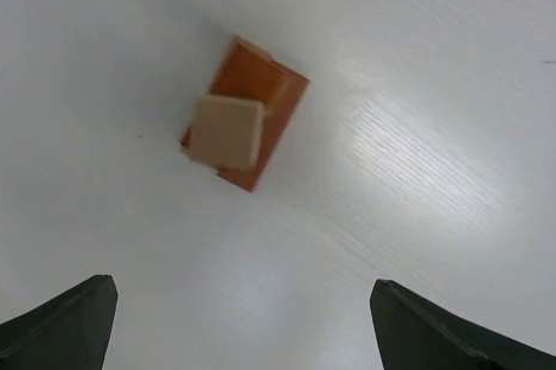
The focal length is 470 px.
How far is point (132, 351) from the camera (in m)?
0.407
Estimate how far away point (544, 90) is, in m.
0.314
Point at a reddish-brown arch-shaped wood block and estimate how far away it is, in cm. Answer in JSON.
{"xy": [248, 74], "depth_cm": 23.2}
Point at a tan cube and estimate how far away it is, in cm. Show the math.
Pixel: (228, 125)
Edges: (221, 167), (231, 98)
Size in the image = √((231 - 221)² + (167 - 98)²) = 70 px
Actual size ≈ 3.2 cm
Distance from the camera = focal length × actual size / size in the image = 470 × 3.2 / 70 = 21.5 cm
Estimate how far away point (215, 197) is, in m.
0.360
